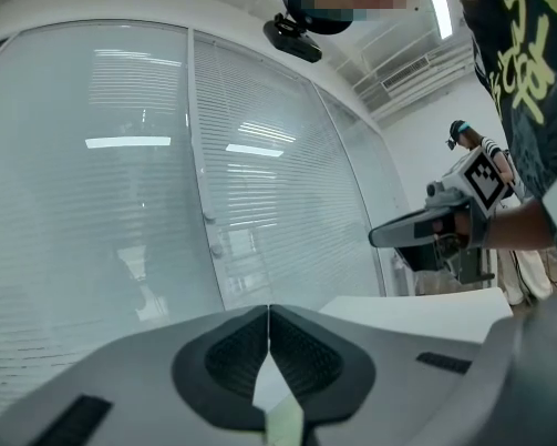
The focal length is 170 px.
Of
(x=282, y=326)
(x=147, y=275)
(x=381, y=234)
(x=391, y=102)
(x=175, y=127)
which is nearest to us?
(x=282, y=326)

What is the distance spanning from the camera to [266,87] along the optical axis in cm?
72.0

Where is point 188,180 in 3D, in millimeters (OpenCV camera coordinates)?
(-241, -117, 408)

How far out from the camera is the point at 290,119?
761mm

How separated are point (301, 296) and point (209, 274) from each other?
337 mm

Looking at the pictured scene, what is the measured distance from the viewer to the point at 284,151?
663 mm

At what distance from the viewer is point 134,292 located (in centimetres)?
27.6

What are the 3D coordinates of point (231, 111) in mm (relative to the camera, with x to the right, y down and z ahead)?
(-168, -418, 545)

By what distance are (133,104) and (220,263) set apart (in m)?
0.536

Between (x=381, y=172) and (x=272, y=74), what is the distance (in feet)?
4.195

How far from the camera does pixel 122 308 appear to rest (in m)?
0.249

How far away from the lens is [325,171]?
2.693 feet

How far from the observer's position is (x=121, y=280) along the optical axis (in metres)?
0.263

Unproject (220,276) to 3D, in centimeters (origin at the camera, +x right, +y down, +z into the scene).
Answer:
(-15.0, 14.2, 41.1)

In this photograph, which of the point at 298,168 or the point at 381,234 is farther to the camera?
the point at 298,168

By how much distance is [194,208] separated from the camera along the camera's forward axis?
406 millimetres

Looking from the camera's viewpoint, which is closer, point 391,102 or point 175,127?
point 175,127

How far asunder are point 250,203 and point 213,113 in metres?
0.345

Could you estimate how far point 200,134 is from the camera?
0.451 metres

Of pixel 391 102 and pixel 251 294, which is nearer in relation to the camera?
pixel 251 294

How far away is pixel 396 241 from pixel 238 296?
399 mm

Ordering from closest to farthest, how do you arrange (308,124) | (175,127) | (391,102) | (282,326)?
(282,326) → (175,127) → (308,124) → (391,102)

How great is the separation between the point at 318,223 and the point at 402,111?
2981mm
